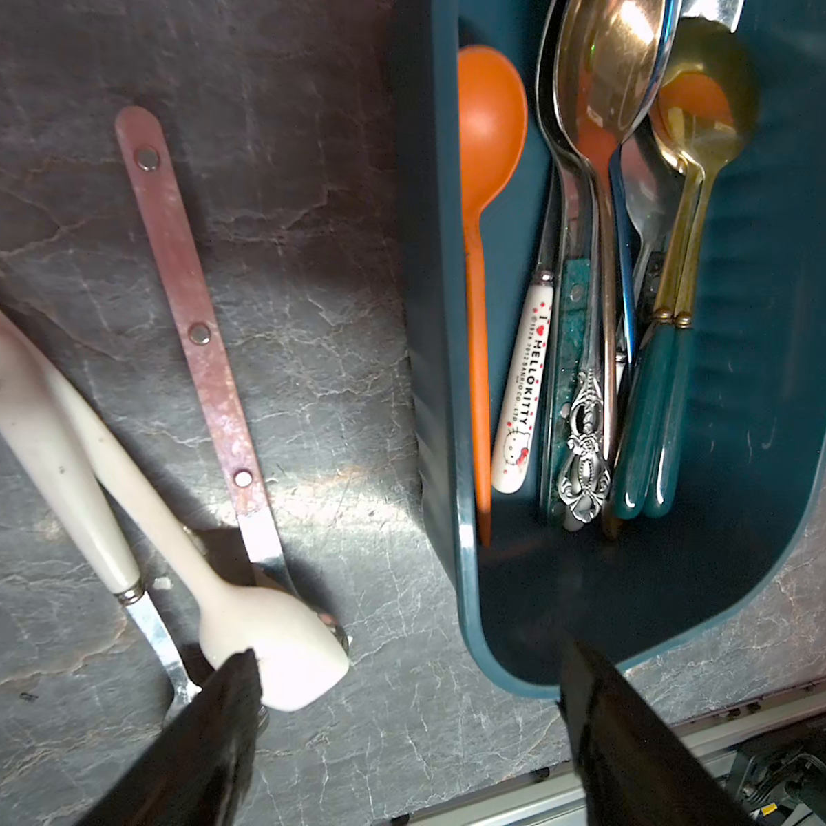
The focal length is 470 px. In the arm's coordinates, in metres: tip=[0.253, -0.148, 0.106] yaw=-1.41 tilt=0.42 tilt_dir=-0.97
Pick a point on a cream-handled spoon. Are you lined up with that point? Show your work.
Cream-handled spoon: pixel (45, 428)
Going straight down, the gripper lands at: (321, 479)
Error right in the picture ≈ -0.078 m
Error up in the picture ≈ 0.035 m
Picture right, in the arm's axes = (cos(yaw), sin(yaw)) = (cos(-1.41), sin(-1.41)) = (0.160, -0.987)
Picture up, in the arm's axes = (-sin(yaw), cos(yaw)) = (0.987, 0.160)
Move = error right × picture right + error up × picture up = -0.078 × (0.160, -0.987) + 0.035 × (0.987, 0.160) = (0.022, 0.083) m
Target = tip + move = (0.253, -0.148) + (0.022, 0.083) = (0.275, -0.065) m
Length of the move = √(0.022² + 0.083²) = 0.086 m
Lined up (within 0.02 m)? 0.086 ≥ 0.02, so no
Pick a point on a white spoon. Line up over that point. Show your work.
White spoon: pixel (151, 507)
Going straight down, the gripper lands at: (321, 479)
Error right in the picture ≈ -0.057 m
Error up in the picture ≈ 0.006 m, after correcting for the viewing angle (in raw pixels, the point is below the landing spot)
Picture right, in the arm's axes = (cos(yaw), sin(yaw)) = (cos(-1.41), sin(-1.41)) = (0.160, -0.987)
Picture up, in the arm's axes = (-sin(yaw), cos(yaw)) = (0.987, 0.160)
Move = error right × picture right + error up × picture up = -0.057 × (0.160, -0.987) + 0.006 × (0.987, 0.160) = (-0.003, 0.057) m
Target = tip + move = (0.253, -0.148) + (-0.003, 0.057) = (0.250, -0.091) m
Length of the move = √((-0.003)² + 0.057²) = 0.057 m
Lined up before moving (within 0.02 m)? 0.057 ≥ 0.02, so no
